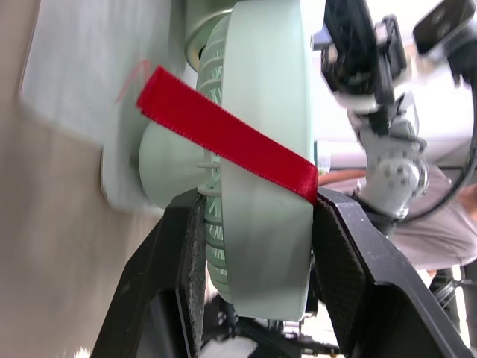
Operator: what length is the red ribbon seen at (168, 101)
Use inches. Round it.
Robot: 2
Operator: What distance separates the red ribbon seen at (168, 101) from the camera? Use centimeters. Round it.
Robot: 6
